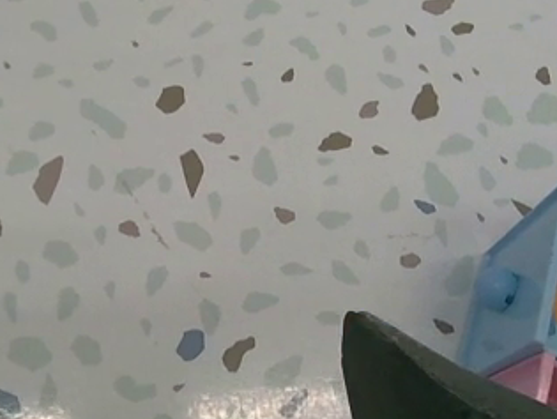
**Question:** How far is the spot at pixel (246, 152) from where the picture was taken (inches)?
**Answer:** 14.4

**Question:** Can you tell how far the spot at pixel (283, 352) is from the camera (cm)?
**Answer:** 32.5

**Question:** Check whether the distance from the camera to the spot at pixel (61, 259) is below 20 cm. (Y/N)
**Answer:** N

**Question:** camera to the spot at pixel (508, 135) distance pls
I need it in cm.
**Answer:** 39.5

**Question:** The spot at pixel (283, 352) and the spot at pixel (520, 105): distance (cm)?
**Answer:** 19.7

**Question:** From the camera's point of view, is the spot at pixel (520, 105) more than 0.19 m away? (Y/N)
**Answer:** Y

